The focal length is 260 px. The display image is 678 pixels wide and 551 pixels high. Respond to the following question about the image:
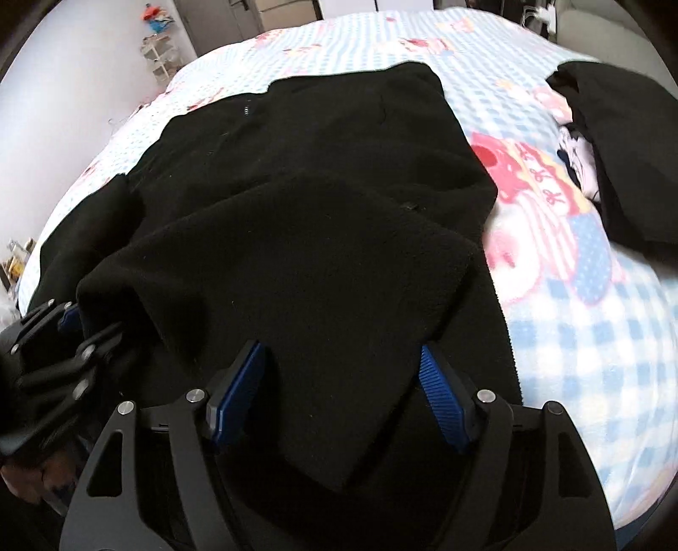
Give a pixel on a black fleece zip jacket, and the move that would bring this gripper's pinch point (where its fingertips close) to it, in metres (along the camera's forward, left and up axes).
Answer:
(305, 221), offset (0.017, 0.018, 0.070)

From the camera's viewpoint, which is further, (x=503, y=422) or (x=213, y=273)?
(x=213, y=273)

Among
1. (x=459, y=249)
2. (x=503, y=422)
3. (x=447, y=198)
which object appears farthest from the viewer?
(x=447, y=198)

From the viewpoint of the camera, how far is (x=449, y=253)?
0.12 m

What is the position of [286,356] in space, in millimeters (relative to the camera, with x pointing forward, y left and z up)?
(125, 25, -38)

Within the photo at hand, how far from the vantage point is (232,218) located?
0.15 m

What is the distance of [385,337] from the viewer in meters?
0.12

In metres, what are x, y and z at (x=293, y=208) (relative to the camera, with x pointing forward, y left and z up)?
(0.147, 0.025, 0.041)

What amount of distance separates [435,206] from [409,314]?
86mm

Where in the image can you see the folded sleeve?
[322, 297]

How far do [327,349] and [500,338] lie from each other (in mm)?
90

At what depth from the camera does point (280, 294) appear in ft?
0.45

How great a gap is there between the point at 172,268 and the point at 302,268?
8.2 centimetres

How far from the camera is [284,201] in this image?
14.8 cm

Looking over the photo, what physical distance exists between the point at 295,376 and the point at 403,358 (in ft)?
0.17

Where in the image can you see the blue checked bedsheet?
[593,305]

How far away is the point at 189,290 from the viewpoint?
13.9 cm

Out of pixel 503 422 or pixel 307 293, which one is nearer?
pixel 503 422

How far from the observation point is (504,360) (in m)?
0.11

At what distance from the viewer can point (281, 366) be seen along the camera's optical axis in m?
0.12
